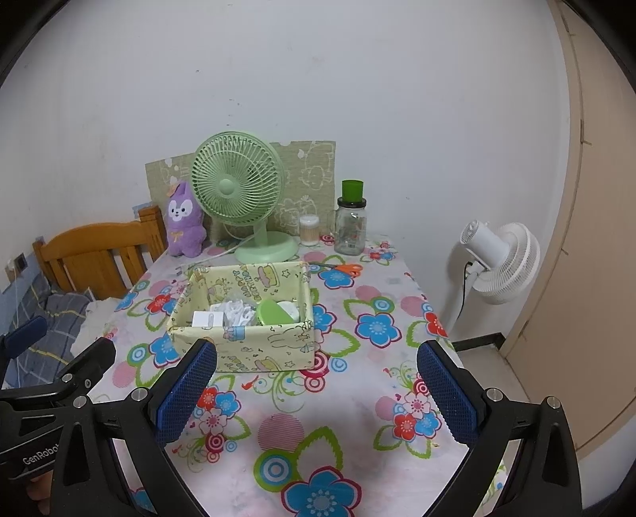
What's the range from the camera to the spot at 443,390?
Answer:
about 3.1 inches
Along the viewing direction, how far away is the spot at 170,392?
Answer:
about 2.5 inches
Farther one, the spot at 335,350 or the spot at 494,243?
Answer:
the spot at 494,243
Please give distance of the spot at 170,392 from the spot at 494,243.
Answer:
about 31.5 inches
